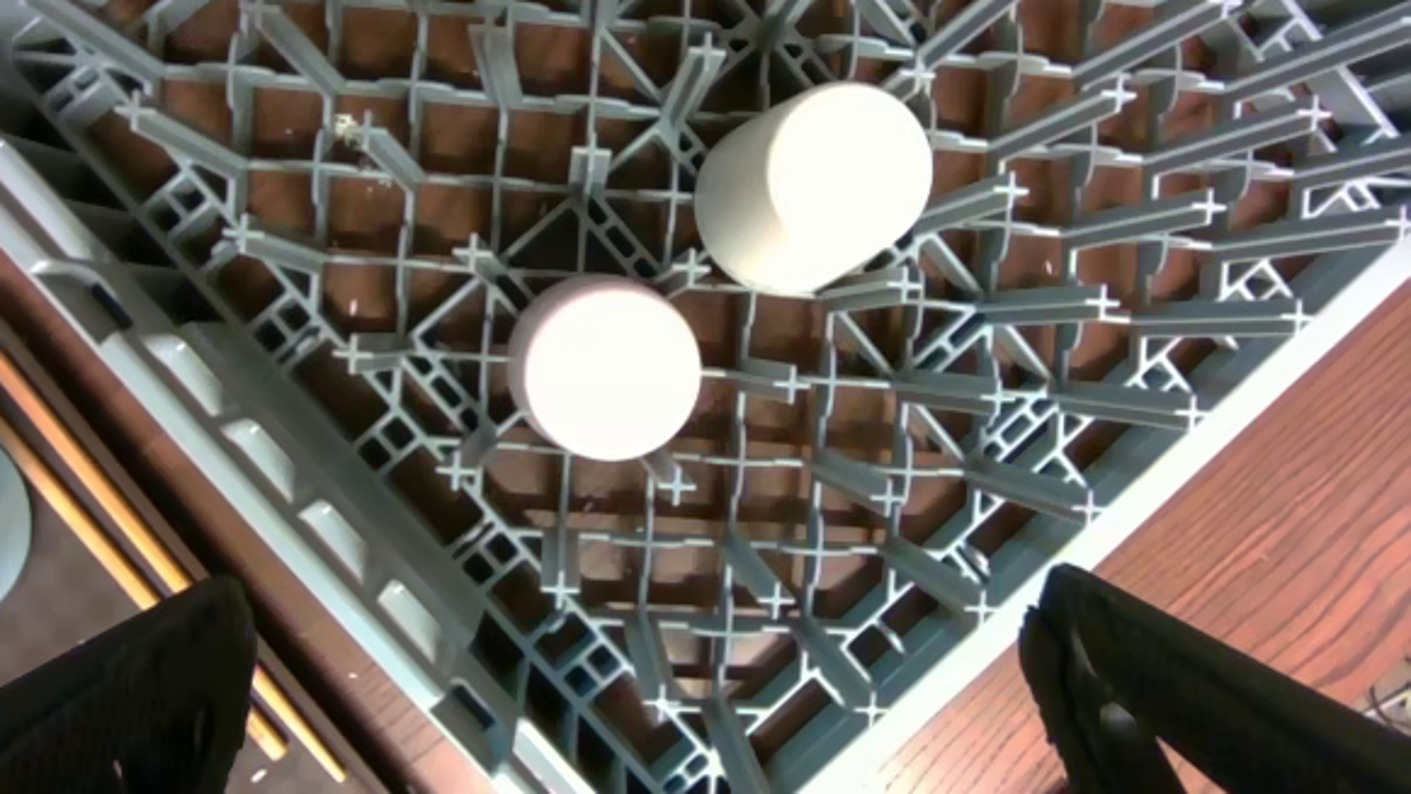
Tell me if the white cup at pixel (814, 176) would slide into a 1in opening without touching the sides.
no
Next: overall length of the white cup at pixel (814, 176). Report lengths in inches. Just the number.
3.5
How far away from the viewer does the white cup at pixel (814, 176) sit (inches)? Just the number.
10.1
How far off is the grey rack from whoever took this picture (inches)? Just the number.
14.4
